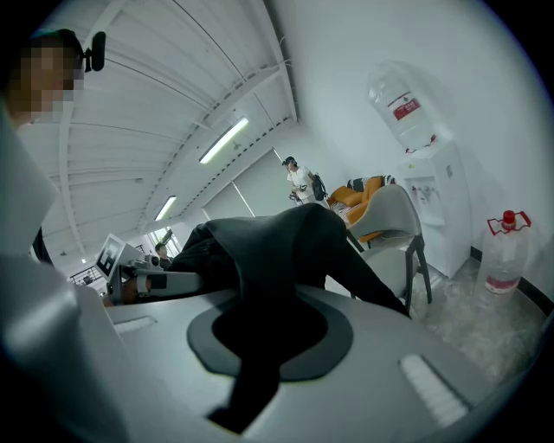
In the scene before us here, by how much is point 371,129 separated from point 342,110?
493 mm

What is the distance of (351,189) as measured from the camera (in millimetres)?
2386

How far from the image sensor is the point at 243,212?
4364 millimetres

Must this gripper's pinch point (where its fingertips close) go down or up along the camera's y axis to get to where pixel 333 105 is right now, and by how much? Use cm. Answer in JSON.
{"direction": "up", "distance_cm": 150.9}

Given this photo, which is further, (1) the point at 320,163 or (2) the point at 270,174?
(2) the point at 270,174

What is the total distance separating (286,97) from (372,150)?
7.391 feet

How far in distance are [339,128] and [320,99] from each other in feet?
1.685

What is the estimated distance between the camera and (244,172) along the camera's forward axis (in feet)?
13.061

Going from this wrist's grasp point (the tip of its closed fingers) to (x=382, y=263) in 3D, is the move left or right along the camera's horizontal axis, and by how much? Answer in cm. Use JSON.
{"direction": "right", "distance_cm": 60.8}

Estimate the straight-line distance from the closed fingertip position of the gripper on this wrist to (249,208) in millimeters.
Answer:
4264

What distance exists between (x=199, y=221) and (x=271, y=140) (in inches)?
153.69

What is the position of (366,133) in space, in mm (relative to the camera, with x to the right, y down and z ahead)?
(1000, -926, 1114)

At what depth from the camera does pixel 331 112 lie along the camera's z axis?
1.474m

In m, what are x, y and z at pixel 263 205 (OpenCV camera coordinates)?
(-0.360, -0.410, 4.137)

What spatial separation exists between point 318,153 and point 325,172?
54.2cm

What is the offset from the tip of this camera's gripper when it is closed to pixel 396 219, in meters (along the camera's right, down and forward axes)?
(0.722, -0.047, 0.500)

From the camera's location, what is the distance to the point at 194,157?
2426mm

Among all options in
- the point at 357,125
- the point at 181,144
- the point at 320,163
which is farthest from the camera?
the point at 320,163

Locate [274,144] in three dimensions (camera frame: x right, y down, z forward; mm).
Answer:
(-1, -2098, 3416)

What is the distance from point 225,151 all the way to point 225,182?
1211mm

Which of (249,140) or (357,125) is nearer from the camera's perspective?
(357,125)

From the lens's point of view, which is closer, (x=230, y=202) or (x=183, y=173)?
(x=183, y=173)

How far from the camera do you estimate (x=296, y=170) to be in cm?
238.8

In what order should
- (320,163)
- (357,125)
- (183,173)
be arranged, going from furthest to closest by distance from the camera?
1. (320,163)
2. (183,173)
3. (357,125)

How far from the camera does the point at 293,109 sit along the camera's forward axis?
2484 millimetres

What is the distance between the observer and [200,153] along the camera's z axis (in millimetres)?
2435

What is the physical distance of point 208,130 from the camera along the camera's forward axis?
178.0 centimetres
